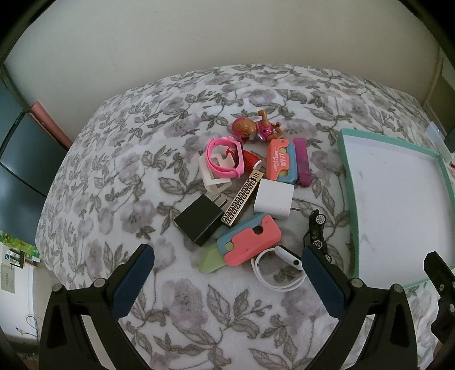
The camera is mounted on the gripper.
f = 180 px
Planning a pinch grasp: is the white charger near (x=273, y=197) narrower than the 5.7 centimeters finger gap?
Yes.

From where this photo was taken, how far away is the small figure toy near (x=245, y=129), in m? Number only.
0.241

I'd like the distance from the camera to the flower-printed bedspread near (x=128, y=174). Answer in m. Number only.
0.301

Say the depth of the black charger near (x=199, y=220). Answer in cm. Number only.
20.2

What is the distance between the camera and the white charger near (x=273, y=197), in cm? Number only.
19.5

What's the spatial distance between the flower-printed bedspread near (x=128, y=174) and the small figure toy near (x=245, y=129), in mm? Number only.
233

